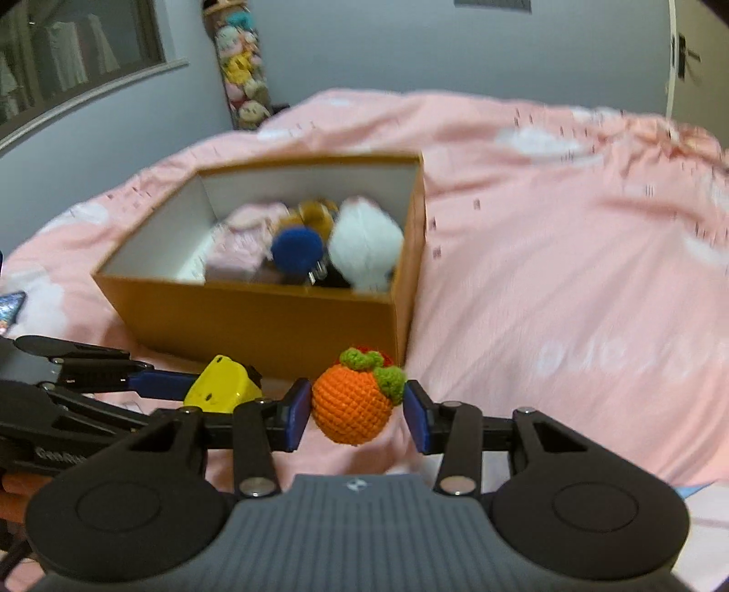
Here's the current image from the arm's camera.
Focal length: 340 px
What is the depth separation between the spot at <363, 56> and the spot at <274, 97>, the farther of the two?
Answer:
In this image, the spot at <274, 97> is behind the spot at <363, 56> by roughly 30.1 cm.
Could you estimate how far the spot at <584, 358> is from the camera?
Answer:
Looking through the camera, the spot at <584, 358> is about 13.4 cm away.
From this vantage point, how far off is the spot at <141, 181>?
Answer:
The photo places the spot at <141, 181> at a depth of 59.5 cm.
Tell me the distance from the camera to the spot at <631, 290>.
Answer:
The spot at <631, 290> lies at roughly 14.5 cm from the camera.
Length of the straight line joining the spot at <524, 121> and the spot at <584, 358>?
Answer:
Straight-line distance, the spot at <524, 121> to the spot at <584, 358>: 64.0 cm.
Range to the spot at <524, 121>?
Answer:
The spot at <524, 121> lies at roughly 56.8 cm from the camera.
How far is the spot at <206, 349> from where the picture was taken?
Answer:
The spot at <206, 349> has a depth from the camera of 29.2 cm.
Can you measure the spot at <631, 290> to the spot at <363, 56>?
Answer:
The spot at <631, 290> and the spot at <363, 56> are 200.5 cm apart.
